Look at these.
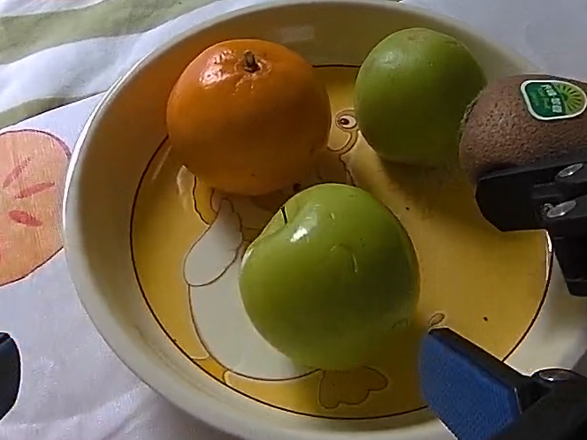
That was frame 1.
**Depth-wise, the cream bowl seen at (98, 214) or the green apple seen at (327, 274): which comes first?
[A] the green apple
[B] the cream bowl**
[A] the green apple

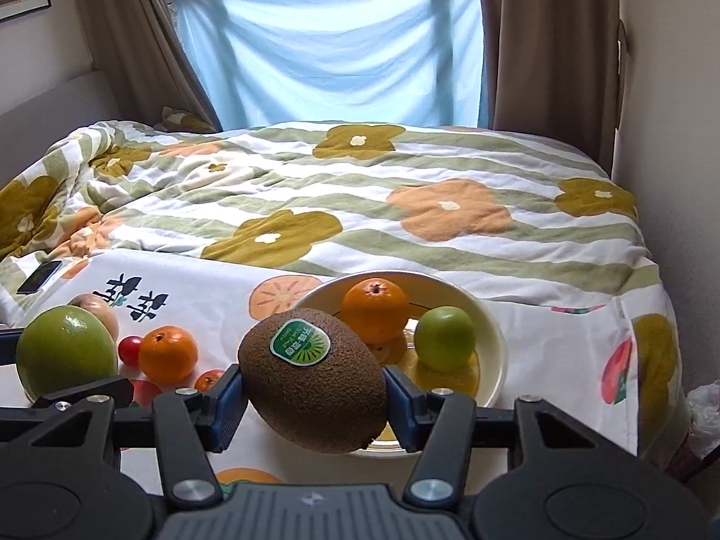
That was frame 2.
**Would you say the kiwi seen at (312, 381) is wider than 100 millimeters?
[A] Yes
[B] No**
[B] No

